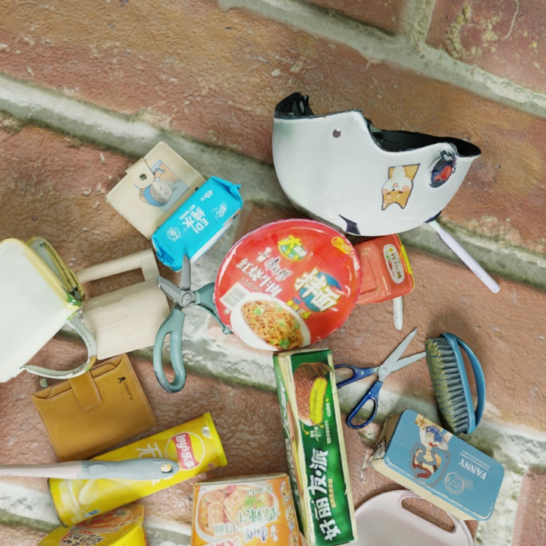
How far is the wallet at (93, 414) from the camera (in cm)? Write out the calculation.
Opposite edges: (46, 431), (142, 386)
Actual size parallel to the image plane ≈ 13.6 cm
Size in the image = √((142 - 46)² + (431 - 386)²) = 106 px
Focal length ≈ 700 px
Distance = focal length · actual size / size in the image = 700 · 13.6 / 106 = 89.8 cm
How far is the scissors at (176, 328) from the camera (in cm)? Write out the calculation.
Opposite edges: (184, 254), (176, 392)
Actual size parallel to the image plane ≈ 17.3 cm
Size in the image = √((184 - 176)² + (392 - 254)²) = 138 px
Distance = focal length · actual size / size in the image = 700 · 17.3 / 138 = 87.8 cm
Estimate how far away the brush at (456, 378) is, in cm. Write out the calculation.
Opposite edges: (445, 332), (469, 433)
Actual size parallel to the image plane ≈ 14.5 cm
Size in the image = √((469 - 445)² + (433 - 332)²) = 104 px
Distance = focal length · actual size / size in the image = 700 · 14.5 / 104 = 97.6 cm
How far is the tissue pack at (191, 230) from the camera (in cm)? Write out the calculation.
Opposite edges: (237, 184), (160, 261)
Actual size parallel to the image plane ≈ 14.2 cm
Size in the image = √((237 - 160)² + (261 - 184)²) = 109 px
Distance = focal length · actual size / size in the image = 700 · 14.2 / 109 = 91.2 cm
